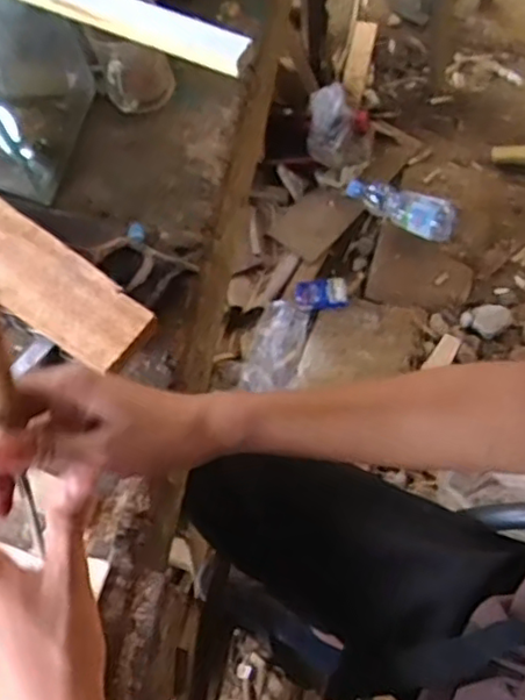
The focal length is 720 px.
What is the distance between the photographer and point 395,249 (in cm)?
150.6

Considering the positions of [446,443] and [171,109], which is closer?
[446,443]

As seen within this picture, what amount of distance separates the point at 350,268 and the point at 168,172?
0.907 metres

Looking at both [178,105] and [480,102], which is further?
[480,102]

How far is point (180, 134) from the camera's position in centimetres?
70.9

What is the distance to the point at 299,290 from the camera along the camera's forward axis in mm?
1474

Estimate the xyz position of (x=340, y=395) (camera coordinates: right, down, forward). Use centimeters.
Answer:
(5.0, 2.8, 45.2)

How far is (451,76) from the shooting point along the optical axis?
70.38 inches

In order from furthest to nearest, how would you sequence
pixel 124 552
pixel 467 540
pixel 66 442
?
pixel 467 540 > pixel 124 552 > pixel 66 442

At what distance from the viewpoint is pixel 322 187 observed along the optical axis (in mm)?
1608

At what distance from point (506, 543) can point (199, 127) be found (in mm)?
492

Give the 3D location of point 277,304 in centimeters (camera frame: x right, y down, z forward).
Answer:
(3.0, -9.4, 143.4)

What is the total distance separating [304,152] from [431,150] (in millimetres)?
303

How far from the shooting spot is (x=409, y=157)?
1640 millimetres

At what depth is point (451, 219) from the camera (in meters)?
1.480

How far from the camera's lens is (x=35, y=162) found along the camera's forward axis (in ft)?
2.182

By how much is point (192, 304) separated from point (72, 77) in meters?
0.276

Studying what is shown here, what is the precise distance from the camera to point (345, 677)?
73.2 cm

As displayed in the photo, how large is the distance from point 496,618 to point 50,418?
39.0 centimetres

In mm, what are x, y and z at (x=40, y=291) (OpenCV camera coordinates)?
(-174, -47, 571)

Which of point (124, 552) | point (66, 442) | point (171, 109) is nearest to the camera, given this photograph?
point (66, 442)

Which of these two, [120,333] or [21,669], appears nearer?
[21,669]

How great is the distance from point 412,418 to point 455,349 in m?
0.982
